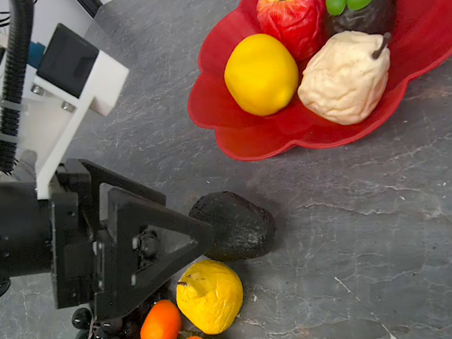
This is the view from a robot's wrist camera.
If the wrinkled lemon at <209, 297> is dragged toward the cream wrinkled fruit at <345, 78>, which side of the wrinkled lemon at <209, 297> leads, right or left? -> right
Sweeping across the image from its left edge, which of the cream wrinkled fruit at <345, 78> or the wrinkled lemon at <209, 297> would the gripper draw level with first? -> the wrinkled lemon
If this photo were rotated 180 degrees, which would then sit nearer the top edge, the cream wrinkled fruit at <345, 78> or the wrinkled lemon at <209, 297>? -> the wrinkled lemon
If a loop walks image rows from top to bottom, which of the wrinkled lemon at <209, 297> or the apple at <290, 12> does it hit first? -> the apple
If the gripper is at the image centre, which way, left or right, must it move in the image to get away from the mangosteen at <360, 7>? -> left
Along the image's horizontal, which way should someone push the mangosteen at <360, 7> to move it toward the apple at <290, 12>, left or right? -> left
